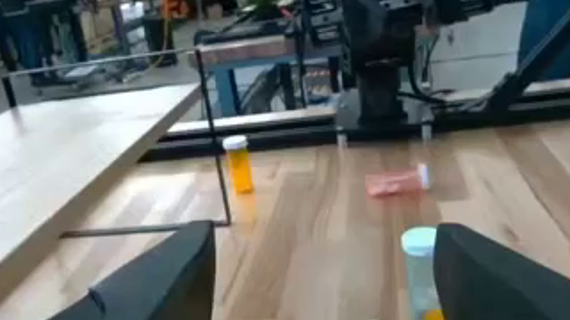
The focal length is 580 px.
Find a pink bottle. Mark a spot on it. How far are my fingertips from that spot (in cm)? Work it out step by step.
Where the fingertips would meet: pixel (336, 251), depth ≈ 11.0 cm
Pink bottle: pixel (399, 182), depth ≈ 59.8 cm
Forward = object depth − fingertip depth = 59.8 − 11.0 = 48.8 cm
Right of the fingertips ≈ 11.0 cm
Down from the fingertips ≈ 1.4 cm
Distance = √(forward² + right² + down²) = √(48.8² + 11.0² + 1.4²) = 50.0 cm
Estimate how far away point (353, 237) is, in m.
0.524
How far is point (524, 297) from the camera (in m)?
0.076
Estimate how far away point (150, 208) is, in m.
0.662
